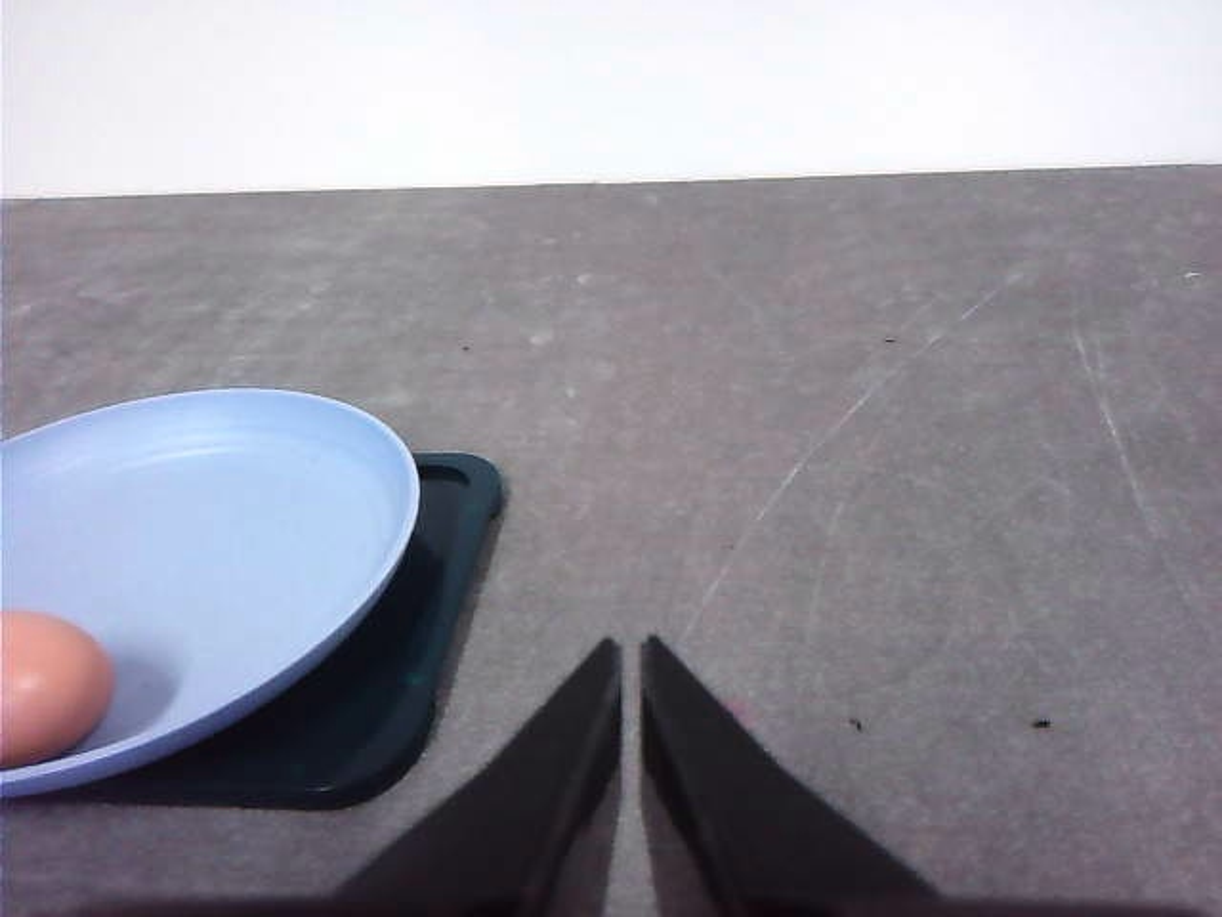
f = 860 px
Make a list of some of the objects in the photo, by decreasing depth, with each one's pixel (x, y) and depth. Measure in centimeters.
- light blue plate: [218, 545], 32.5 cm
- black tray: [340, 736], 25.3 cm
- orange round object: [56, 681], 23.4 cm

